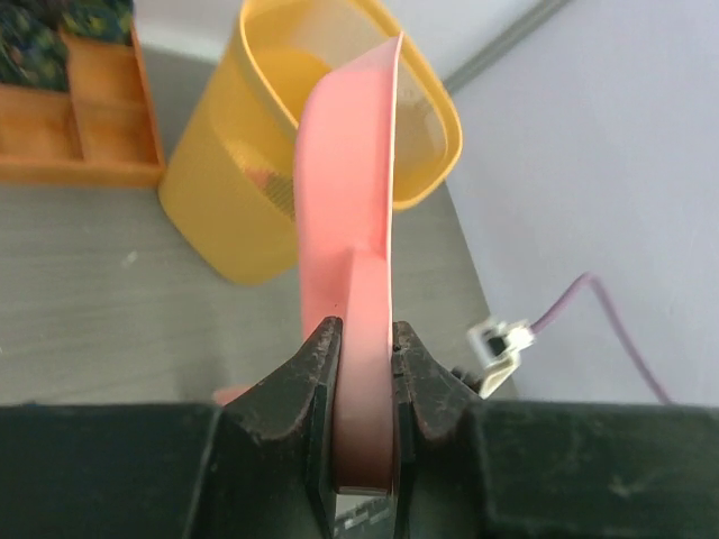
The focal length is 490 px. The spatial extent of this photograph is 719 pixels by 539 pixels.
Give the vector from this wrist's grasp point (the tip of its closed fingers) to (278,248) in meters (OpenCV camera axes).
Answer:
(-0.092, -0.042, 0.399)

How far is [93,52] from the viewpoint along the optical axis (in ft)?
2.038

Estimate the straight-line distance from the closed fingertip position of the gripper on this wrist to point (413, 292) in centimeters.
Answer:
74.0

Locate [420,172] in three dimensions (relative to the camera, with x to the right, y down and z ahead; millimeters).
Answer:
(71, -112, 560)

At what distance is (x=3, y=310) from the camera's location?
1.623 feet

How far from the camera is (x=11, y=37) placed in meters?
0.530

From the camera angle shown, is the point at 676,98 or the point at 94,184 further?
the point at 676,98

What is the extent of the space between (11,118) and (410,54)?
46.2 centimetres

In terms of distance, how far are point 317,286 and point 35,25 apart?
0.591 meters

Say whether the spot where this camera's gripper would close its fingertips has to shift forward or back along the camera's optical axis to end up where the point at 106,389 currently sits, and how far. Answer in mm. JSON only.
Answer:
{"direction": "forward", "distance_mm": 375}

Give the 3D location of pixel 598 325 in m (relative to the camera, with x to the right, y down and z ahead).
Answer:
(0.430, 0.100, 0.858)

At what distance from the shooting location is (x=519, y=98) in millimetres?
943

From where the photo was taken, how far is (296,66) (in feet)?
2.022

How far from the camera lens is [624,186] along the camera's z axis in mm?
812

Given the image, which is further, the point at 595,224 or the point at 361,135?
the point at 595,224

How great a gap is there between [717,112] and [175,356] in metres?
0.838

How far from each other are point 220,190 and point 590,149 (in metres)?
0.660

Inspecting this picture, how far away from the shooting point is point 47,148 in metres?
0.568

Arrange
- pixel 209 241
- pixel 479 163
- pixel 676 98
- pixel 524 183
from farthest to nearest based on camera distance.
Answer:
pixel 479 163
pixel 524 183
pixel 676 98
pixel 209 241

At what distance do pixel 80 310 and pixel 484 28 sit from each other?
0.835m

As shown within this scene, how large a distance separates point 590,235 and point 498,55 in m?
0.404

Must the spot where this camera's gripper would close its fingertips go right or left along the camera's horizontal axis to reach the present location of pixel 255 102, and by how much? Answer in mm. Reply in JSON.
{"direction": "left", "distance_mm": 91}

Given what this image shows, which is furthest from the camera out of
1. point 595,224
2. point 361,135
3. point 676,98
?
point 595,224

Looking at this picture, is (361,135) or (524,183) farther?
(524,183)

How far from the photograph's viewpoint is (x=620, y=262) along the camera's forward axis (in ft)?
2.702

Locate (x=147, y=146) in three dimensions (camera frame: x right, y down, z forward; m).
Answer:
(-0.270, -0.157, 0.624)

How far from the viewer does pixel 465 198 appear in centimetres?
104.7
